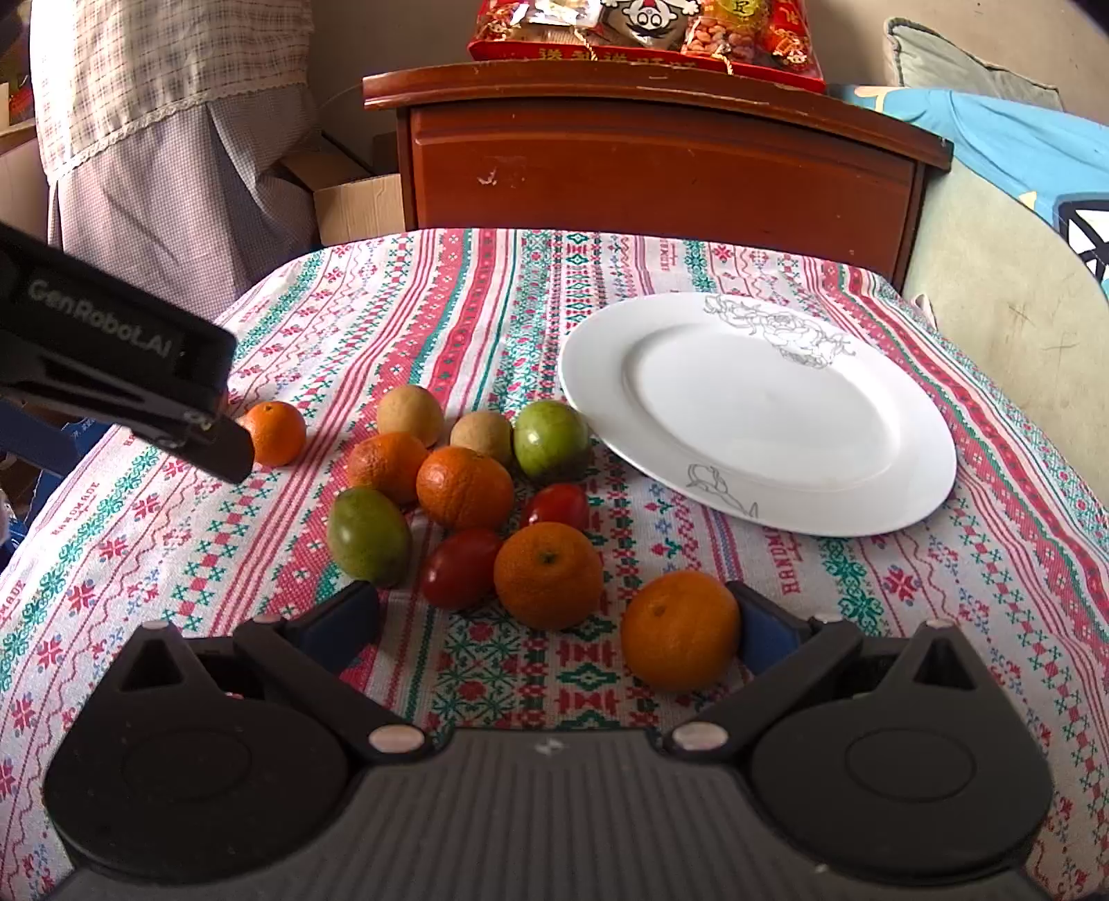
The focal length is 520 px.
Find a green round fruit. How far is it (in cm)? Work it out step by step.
Location: (550, 438)
Edges: (513, 448), (590, 435)
Apparent span = √((590 − 513)² + (448 − 435)²) = 78 px
Real span ≈ 2.9 cm
Distance = focal length × real span ÷ apparent span = 520 × 2.9 ÷ 78 = 19.3 cm
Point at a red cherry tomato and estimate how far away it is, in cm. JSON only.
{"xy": [460, 576], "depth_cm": 15.0}
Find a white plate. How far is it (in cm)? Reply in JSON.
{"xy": [759, 409], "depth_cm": 23.3}
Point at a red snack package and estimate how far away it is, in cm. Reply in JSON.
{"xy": [644, 30], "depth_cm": 40.4}
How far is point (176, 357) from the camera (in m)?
0.080
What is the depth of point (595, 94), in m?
0.302
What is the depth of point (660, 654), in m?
0.120
